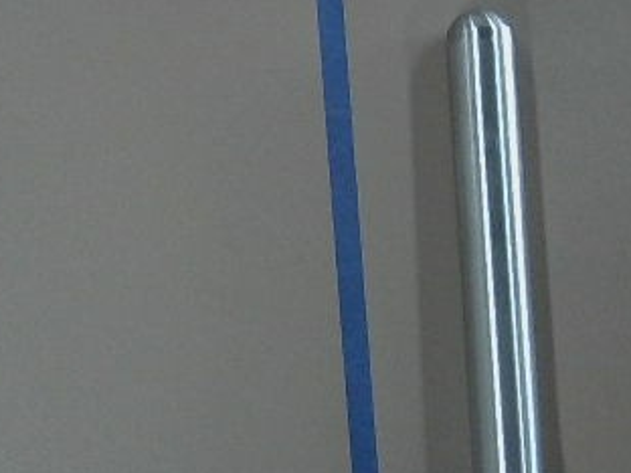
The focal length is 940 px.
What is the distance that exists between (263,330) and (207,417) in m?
0.04

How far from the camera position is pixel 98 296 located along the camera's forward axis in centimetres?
34.2

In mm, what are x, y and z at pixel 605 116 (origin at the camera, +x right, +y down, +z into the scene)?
(111, -46, 359)

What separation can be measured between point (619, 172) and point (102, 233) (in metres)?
0.20

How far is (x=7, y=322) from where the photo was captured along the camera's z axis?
33.9 centimetres

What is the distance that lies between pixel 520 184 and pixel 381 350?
80 millimetres

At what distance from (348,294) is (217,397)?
61 millimetres

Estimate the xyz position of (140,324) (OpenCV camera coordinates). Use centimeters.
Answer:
(-6.4, 3.2, 34.4)

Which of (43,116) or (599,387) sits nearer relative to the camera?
(43,116)

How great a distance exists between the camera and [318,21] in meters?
0.34

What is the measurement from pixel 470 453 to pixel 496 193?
3.91 inches

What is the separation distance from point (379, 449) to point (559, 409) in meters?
0.07

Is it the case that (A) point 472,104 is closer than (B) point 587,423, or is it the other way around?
(A) point 472,104

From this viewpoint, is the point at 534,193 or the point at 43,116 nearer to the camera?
the point at 43,116

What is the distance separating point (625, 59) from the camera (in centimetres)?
35.8

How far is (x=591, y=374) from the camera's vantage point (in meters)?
0.36

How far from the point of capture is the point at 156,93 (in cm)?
33.9

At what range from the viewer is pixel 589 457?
0.37 metres

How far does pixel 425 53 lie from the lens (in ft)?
1.15

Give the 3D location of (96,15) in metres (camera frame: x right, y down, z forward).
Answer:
(-0.080, -0.080, 0.335)

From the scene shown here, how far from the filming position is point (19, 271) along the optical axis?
0.34 meters
